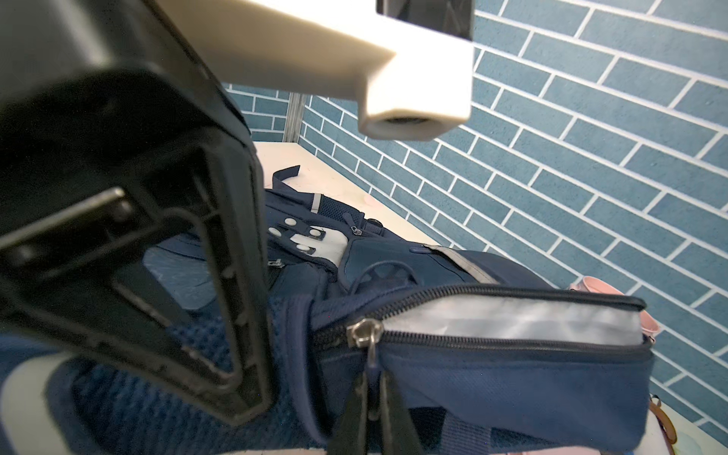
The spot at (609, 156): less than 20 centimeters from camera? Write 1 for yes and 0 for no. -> 0
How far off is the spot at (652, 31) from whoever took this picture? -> About 36 centimeters from the camera.
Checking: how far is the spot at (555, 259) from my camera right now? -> Maybe 48 centimeters.
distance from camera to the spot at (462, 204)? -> Roughly 56 centimeters.
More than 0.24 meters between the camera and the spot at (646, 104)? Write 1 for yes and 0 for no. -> 1
